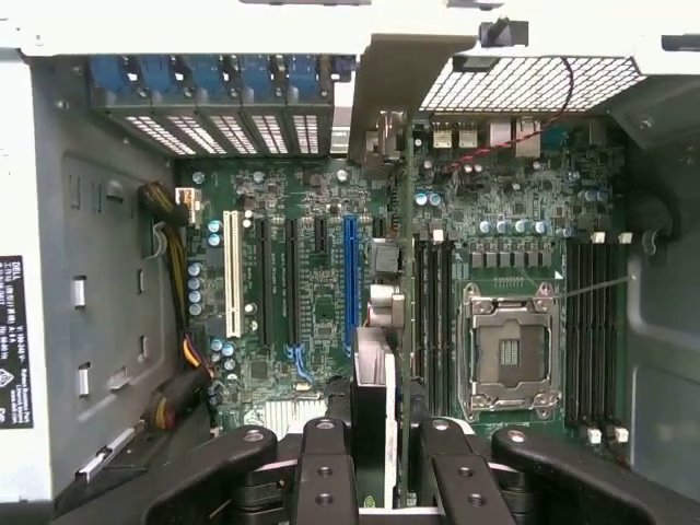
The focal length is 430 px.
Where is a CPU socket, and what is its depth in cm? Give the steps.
Location: (509, 334)
Opposite edges: (509, 298), (509, 409)
Apparent size = 409 - 298 = 111 px
Actual size ≈ 8.2 cm
Depth = focal length * actual size / apparent size = 430 * 8.2 / 111 = 31.8 cm
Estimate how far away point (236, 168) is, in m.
0.300
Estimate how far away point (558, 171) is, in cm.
31.3
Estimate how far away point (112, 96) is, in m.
0.188
